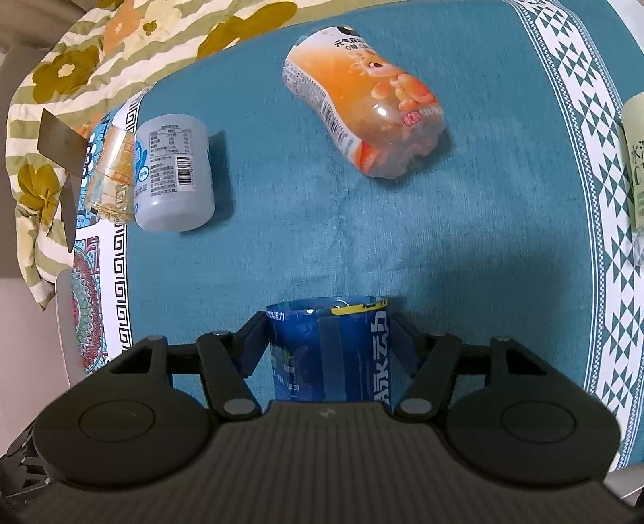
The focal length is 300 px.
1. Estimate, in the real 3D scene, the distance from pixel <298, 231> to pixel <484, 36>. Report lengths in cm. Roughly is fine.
21
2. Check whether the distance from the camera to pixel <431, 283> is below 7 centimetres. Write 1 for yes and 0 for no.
0
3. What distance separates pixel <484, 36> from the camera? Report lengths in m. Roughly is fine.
0.16
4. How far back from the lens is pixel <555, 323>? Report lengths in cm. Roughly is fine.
14
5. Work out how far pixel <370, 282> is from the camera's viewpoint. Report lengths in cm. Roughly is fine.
18
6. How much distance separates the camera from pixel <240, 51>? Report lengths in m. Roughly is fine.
0.23
